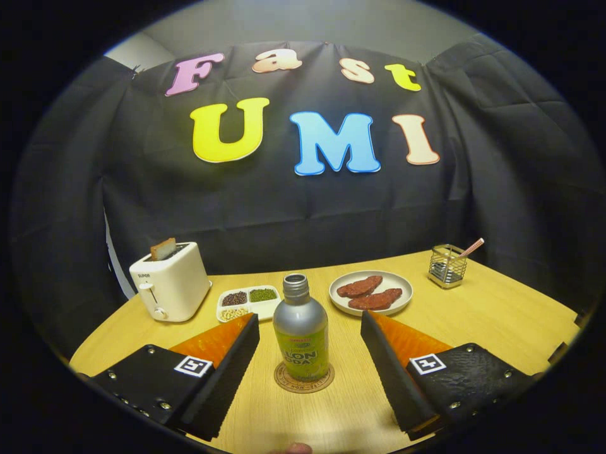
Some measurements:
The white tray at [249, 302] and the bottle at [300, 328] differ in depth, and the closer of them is the bottle.
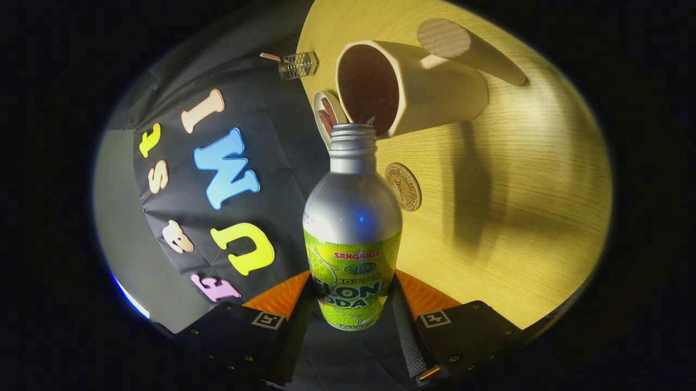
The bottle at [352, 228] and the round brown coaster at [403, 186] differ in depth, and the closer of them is the bottle.
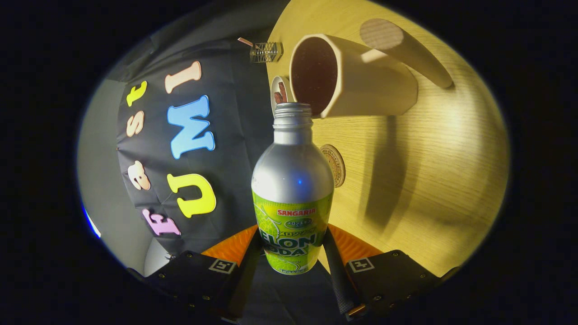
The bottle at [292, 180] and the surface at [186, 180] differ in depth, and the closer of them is the bottle at [292, 180].
